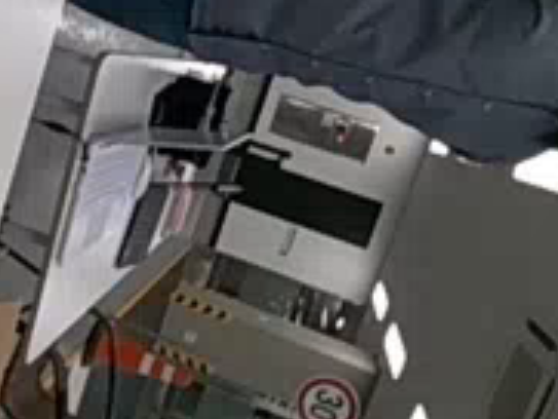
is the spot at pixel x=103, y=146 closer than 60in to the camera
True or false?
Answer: True.
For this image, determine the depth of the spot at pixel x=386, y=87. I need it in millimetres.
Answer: 1033mm.
